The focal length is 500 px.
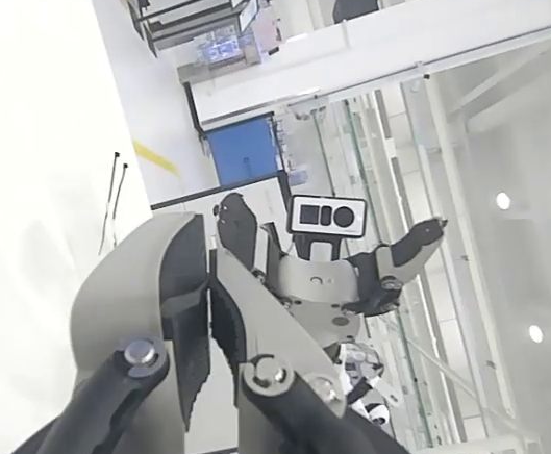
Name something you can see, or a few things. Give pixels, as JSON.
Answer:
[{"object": "thin black zip tie", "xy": [113, 175]}]

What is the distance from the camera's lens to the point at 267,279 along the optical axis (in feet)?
1.036

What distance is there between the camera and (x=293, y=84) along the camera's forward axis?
447.4 cm

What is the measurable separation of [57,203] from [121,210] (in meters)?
0.152

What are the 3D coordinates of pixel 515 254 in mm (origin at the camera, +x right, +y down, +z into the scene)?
(2375, 293, 5130)

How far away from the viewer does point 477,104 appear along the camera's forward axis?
529.1 cm

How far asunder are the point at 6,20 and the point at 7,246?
0.692 ft

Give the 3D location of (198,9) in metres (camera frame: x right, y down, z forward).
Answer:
(-0.627, -1.721, 3.748)

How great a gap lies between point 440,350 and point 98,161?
5.679 metres

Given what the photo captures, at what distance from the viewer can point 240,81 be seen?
4512mm

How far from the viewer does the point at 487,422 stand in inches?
214.08

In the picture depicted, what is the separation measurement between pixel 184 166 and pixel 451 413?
4.127 m

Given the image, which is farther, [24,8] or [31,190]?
[24,8]

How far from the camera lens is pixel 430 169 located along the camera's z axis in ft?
18.399

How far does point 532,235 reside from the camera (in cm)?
488.8

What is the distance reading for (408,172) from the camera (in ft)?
18.632
